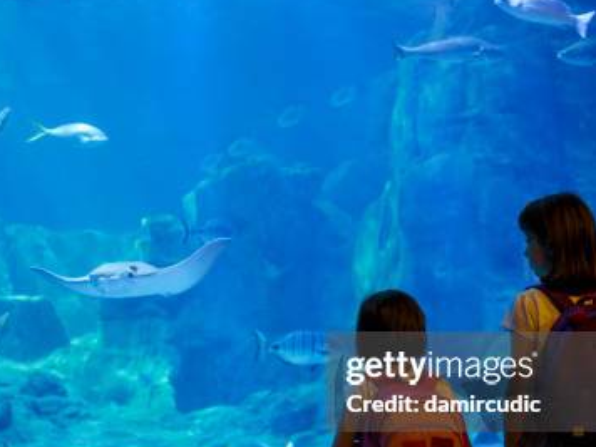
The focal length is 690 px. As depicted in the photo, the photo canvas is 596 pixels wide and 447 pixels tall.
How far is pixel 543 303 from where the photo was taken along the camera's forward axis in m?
2.38

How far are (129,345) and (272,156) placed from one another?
5.18 m

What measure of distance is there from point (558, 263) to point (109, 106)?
38.6m

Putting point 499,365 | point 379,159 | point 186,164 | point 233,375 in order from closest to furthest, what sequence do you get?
point 499,365, point 233,375, point 379,159, point 186,164

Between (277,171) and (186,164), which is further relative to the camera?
(186,164)

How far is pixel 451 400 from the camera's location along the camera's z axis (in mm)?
2229

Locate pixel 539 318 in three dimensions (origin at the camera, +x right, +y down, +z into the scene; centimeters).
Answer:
(79, 32, 236)

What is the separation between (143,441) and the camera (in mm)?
11473

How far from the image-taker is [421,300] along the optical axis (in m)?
11.9

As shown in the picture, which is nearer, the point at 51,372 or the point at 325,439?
the point at 325,439

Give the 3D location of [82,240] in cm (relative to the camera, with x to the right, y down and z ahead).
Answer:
(-707, 54, 2227)

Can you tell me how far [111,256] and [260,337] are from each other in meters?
13.9

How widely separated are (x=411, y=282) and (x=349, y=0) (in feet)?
51.7

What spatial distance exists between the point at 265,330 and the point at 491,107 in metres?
6.02

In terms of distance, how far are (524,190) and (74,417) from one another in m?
8.73

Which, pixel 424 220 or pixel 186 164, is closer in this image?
pixel 424 220

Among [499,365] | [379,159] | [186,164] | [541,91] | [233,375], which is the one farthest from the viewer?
[186,164]

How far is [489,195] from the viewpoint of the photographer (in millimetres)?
11168

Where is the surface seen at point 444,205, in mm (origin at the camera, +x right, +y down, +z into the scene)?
(2377, -288, 11655)

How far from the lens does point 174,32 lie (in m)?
32.6

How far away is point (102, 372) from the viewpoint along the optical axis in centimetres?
1455

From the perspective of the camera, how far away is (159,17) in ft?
99.0

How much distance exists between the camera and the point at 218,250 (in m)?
6.41
